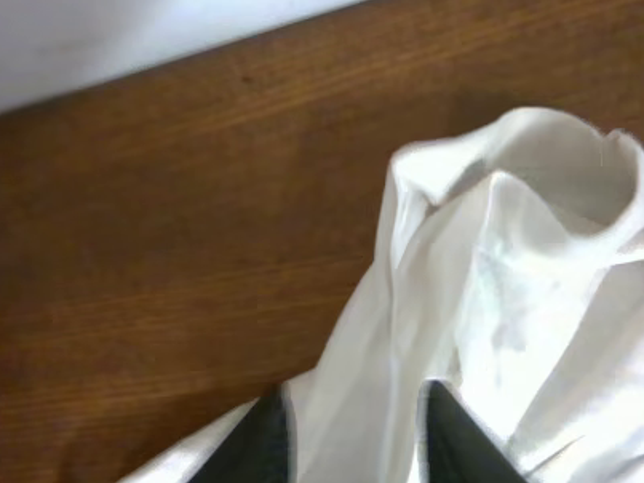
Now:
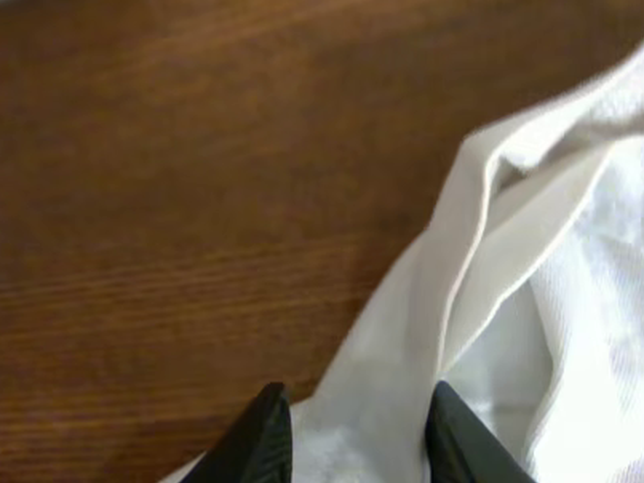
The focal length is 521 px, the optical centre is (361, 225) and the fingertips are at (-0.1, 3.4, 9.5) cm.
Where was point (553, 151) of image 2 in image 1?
[452, 189]
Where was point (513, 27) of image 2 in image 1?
[414, 118]
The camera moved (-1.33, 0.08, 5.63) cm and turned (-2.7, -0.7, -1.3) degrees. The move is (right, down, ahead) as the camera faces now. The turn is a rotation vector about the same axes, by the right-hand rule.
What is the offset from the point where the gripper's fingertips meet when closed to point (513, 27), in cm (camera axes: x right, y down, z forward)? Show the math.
Same point in image 1: (414, 118)
Lens distortion: small
With the camera's turn undone = (414, 118) rotated by (2.7, 0.7, 1.3) degrees = (424, 93)
Shift in x = 424 - 513 = -89 px
Pixels from centre = 424 - 361 = 63 px
Depth = (focal length * move right - pixels from centre * move ahead) / shift = (521 * (-1.33) - 63 * 5.63) / (-89) = (-692.93 - 354.69) / (-89) = -1047.62 / (-89) = 11.8 cm
Right of the camera = (x - centre x) * depth / focal length = (513 - 361) * 11.8 / 521 = 3.4 cm
Down from the camera = (y - centre y) * depth / focal length = (27 - 225) * 11.8 / 521 = -4.5 cm
Offset = (right, down, depth) - fingertips = (3.4, -4.5, 11.8) - (-0.1, 3.4, 9.5) = (3.5, -7.9, 2.3) cm
Would the fingertips close on that exact spot? no
